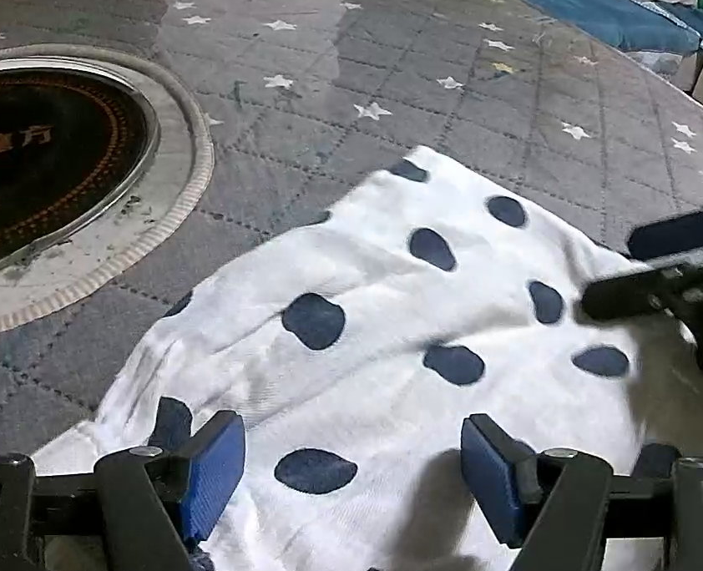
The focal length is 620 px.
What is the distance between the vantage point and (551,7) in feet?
6.304

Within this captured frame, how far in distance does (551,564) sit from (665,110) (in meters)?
0.508

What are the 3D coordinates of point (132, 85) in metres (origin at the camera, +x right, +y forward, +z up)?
(-0.147, 0.384, 0.134)

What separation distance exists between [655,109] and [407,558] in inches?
18.21

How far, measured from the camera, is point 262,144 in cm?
33.5

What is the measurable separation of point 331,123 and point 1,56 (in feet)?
0.902

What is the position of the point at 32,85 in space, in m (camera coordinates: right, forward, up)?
(-0.220, 0.373, 0.137)

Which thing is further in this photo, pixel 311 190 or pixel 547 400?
pixel 311 190

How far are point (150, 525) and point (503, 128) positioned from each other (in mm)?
362

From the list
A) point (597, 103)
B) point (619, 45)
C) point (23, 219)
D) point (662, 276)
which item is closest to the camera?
point (662, 276)

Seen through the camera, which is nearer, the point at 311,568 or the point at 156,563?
the point at 156,563

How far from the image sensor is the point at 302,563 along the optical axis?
0.453 feet

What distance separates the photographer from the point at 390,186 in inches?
10.29

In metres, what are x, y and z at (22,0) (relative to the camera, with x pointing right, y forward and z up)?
(-0.324, 0.502, 0.279)

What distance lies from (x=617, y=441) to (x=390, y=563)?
0.308 feet

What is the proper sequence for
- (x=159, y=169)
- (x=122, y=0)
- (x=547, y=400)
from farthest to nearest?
(x=122, y=0), (x=159, y=169), (x=547, y=400)

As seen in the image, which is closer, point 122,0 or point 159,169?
point 159,169

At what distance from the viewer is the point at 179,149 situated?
326 mm

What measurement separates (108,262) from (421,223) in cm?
13.2

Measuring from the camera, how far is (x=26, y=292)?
23.2 cm

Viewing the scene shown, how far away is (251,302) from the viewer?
0.188 m

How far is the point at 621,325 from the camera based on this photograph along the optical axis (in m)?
0.234

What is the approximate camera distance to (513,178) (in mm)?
341
